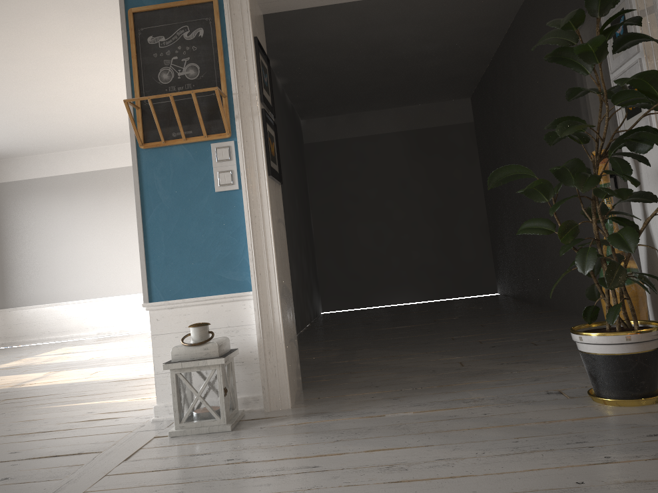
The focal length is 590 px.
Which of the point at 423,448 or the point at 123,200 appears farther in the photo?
the point at 123,200

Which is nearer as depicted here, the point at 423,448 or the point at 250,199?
the point at 423,448

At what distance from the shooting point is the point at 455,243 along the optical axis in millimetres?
8874

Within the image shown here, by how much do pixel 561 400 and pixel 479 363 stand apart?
1.04 metres

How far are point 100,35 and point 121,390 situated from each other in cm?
320

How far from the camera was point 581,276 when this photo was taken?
197 inches

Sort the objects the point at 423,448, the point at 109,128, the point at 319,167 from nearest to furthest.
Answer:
the point at 423,448 < the point at 109,128 < the point at 319,167

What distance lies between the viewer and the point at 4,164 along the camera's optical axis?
375 inches

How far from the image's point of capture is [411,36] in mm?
6110

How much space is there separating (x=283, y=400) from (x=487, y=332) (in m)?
2.37

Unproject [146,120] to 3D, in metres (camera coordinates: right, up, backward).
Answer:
(-0.97, 0.67, -3.10)

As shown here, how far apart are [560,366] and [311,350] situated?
227 cm

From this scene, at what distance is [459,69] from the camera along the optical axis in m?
7.43

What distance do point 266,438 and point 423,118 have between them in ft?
23.7

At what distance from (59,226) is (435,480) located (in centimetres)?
894

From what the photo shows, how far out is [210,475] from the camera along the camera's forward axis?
2.12 meters

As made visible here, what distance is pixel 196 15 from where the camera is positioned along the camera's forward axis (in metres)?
3.09

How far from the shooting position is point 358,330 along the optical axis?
601 cm

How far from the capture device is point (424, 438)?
2.24 metres

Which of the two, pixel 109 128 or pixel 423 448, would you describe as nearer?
pixel 423 448

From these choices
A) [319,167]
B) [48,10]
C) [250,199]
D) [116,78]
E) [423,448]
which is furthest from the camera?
[319,167]

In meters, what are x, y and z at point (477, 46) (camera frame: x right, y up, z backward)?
(1.71, 2.30, -6.64)

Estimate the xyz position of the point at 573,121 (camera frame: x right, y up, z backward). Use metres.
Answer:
(1.00, 0.51, -2.39)
